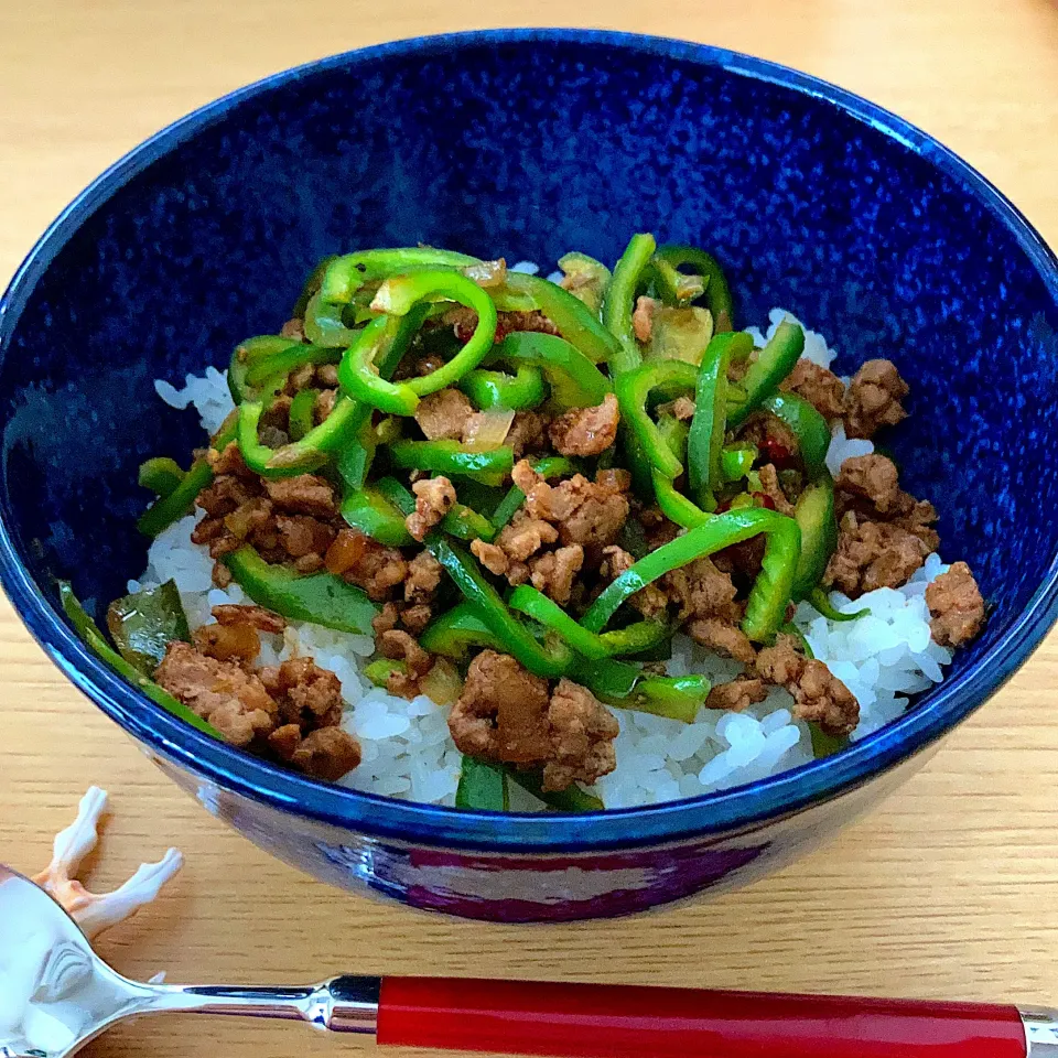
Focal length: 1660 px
Would you say point (x=416, y=129) or the rice bowl with toppings at (x=638, y=740) is farther from the camera? -> point (x=416, y=129)
camera to the sliced green bell pepper at (x=711, y=543) longer than camera to point (x=237, y=127)? Answer yes or no. -> no
How far is the rice bowl with toppings at (x=638, y=740) away from the sliced green bell pepper at (x=711, y=543) (m)? Leave out the unit. -> 0.034
Distance of point (x=546, y=79) from the lens (m)? Leave out the unit. -> 0.309
Estimate how far point (x=416, y=129) lies from point (x=237, y=127) in the physical scene. Use m. Leave out the unit. -> 0.036
